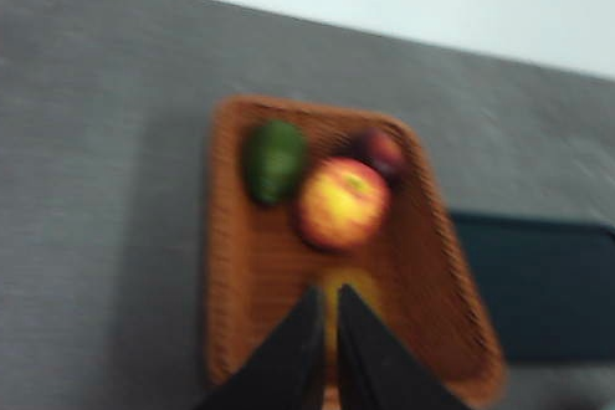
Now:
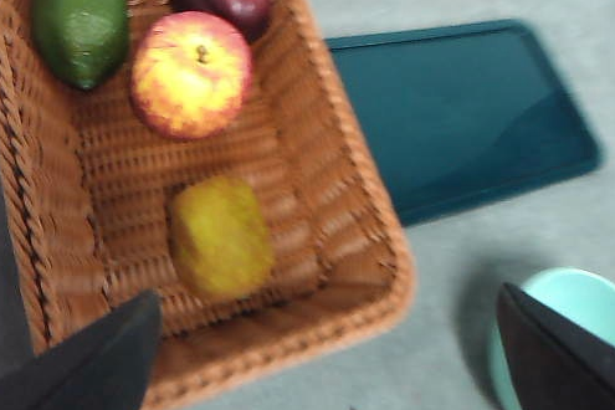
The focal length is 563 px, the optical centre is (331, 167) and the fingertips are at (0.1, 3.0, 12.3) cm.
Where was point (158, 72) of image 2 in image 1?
[322, 189]
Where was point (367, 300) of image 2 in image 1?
[458, 379]
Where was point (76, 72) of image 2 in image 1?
[266, 190]
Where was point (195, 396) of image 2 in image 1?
[325, 407]
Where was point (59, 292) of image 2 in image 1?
[233, 311]
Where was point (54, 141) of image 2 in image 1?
[243, 226]
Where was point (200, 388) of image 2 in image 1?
[334, 402]
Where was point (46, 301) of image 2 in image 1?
[225, 313]
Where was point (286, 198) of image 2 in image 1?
[398, 314]
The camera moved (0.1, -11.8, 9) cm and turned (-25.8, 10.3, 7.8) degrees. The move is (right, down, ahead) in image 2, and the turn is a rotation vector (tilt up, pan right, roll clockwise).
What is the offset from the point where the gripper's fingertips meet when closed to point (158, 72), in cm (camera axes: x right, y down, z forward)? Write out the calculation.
Same point in image 1: (322, 189)
Lens distortion: small
Corrected for the turn = (322, 189) rotated by (25.8, -10.3, -7.8) degrees = (197, -72)
Shift in y = -72 - 72 = -144 px
Pixels from centre = -72 - 167 = -239 px
Depth = (focal length × move down - pixels from centre × move ahead) / shift = (563 × (-11.8) - (-239) × 9) / (-144) = (-6643.4 - (-2151)) / (-144) = -4492.4 / (-144) = 31.2 cm
Right of the camera = (x - centre x) × depth / focal length = (158 - 331) × 31.2 / 563 = -9.6 cm
Down from the camera = (y - centre y) × depth / focal length = (72 - 167) × 31.2 / 563 = -5.3 cm
Offset = (right, down, depth) - fingertips = (-9.6, -5.3, 31.2) - (0.1, 3.0, 12.3) = (-9.7, -8.3, 18.9) cm
Is that point where the fingertips would close? no
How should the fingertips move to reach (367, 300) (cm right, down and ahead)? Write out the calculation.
Same point in image 1: (458, 379)
Lens distortion: small
Corrected for the turn = (458, 379) rotated by (25.8, -10.3, -7.8) degrees = (358, 104)
Shift in y = 104 - 300 = -196 px
Pixels from centre = 104 - 167 = -63 px
Depth = (focal length × move down - pixels from centre × move ahead) / shift = (563 × (-11.8) - (-63) × 9) / (-196) = (-6643.4 - (-567)) / (-196) = -6076.4 / (-196) = 31.0 cm
Right of the camera = (x - centre x) × depth / focal length = (367 - 331) × 31.0 / 563 = 2.0 cm
Down from the camera = (y - centre y) × depth / focal length = (300 - 167) × 31.0 / 563 = 7.3 cm
Offset = (right, down, depth) - fingertips = (2.0, 7.3, 31.0) - (0.1, 3.0, 12.3) = (1.9, 4.3, 18.7) cm
Is that point where the fingertips would close? no
